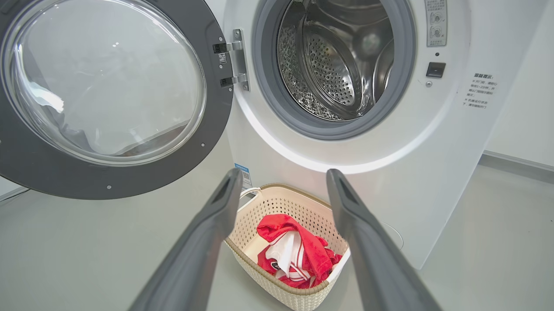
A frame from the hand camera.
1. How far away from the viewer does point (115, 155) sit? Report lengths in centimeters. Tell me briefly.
I'd estimate 38 cm.
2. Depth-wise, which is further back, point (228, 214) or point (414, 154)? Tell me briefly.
Point (414, 154), I'd say.
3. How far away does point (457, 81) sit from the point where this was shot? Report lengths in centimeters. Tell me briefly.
The camera is 31 cm from point (457, 81).
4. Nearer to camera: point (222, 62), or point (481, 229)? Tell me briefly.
Pretty sure it's point (222, 62).
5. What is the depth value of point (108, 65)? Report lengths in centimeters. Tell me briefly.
34 cm.
